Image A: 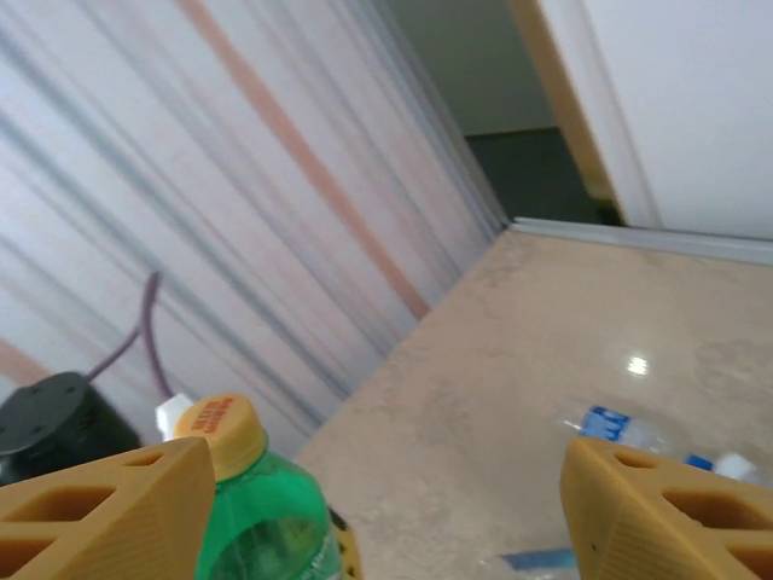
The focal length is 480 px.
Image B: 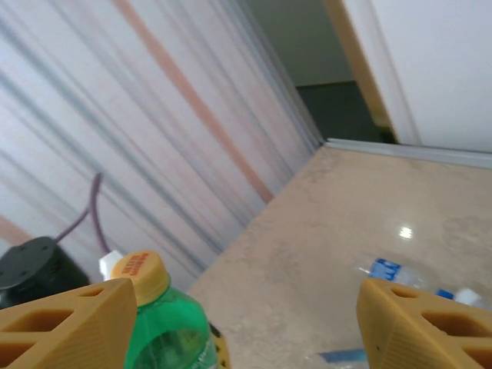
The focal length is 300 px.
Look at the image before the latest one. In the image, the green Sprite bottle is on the left.
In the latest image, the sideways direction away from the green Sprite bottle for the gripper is right.
